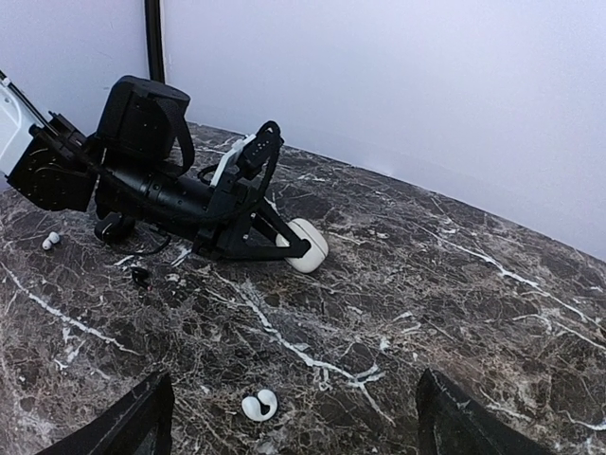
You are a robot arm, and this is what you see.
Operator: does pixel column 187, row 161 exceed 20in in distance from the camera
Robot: no
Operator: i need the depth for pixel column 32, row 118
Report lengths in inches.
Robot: Close to 8.0in.
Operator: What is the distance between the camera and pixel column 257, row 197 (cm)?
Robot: Depth: 29.1cm.
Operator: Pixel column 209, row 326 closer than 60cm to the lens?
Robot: yes
